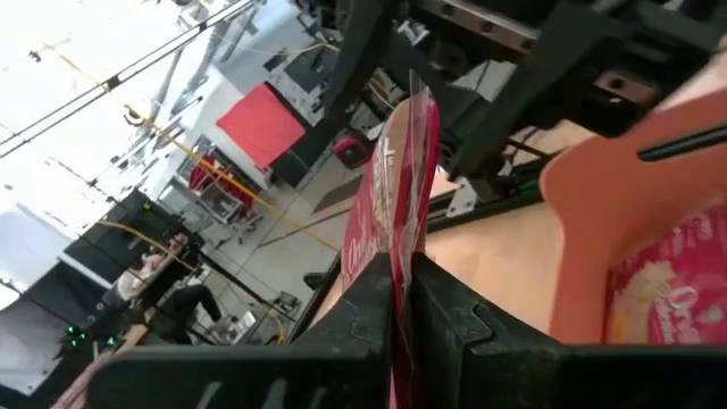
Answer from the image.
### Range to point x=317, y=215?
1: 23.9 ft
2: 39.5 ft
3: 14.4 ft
3: 14.4 ft

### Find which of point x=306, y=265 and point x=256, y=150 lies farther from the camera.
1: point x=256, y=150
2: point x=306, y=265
1: point x=256, y=150

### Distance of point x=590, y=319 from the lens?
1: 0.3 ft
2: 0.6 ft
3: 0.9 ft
3: 0.9 ft

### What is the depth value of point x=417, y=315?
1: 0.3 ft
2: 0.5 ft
1: 0.3 ft

